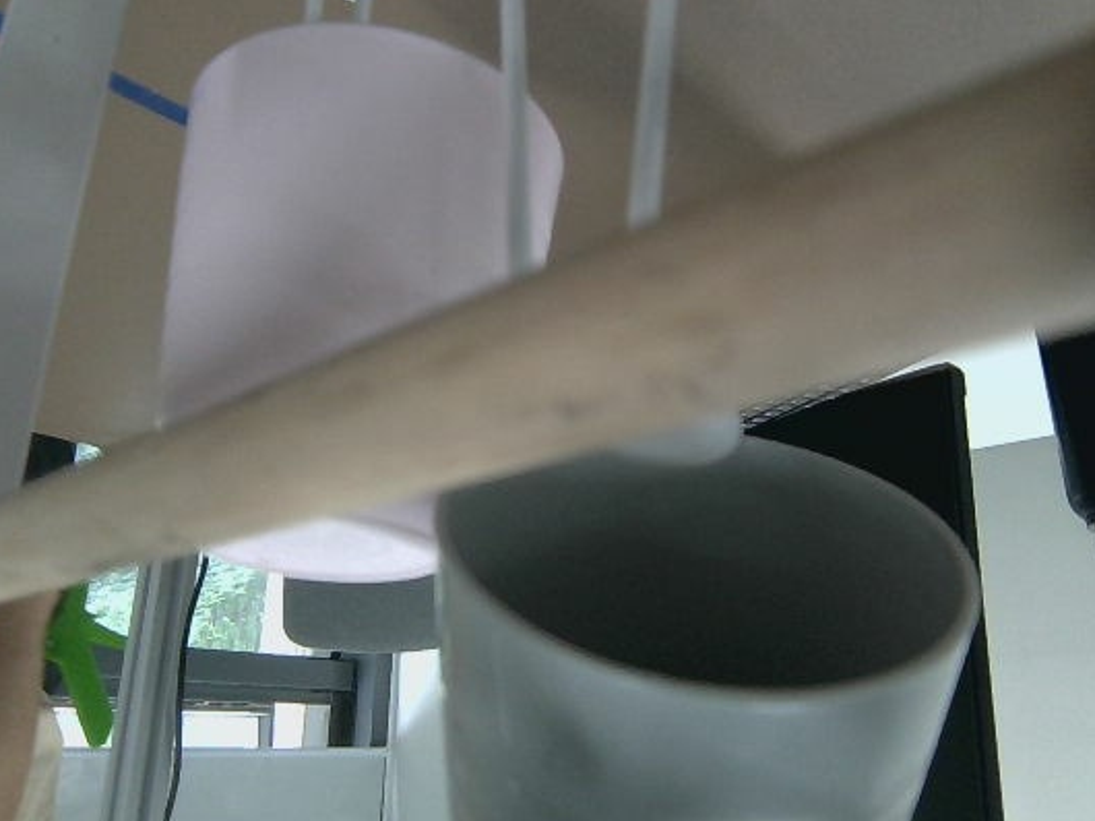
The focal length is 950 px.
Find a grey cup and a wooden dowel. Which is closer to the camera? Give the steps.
Grey cup: pixel (701, 662), depth: about 13.7 cm
Wooden dowel: pixel (1050, 197), depth: about 4.6 cm
Depths: 4.6 < 13.7
Answer: wooden dowel
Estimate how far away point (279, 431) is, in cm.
7.9
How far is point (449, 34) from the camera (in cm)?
28.2
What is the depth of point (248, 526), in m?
0.089
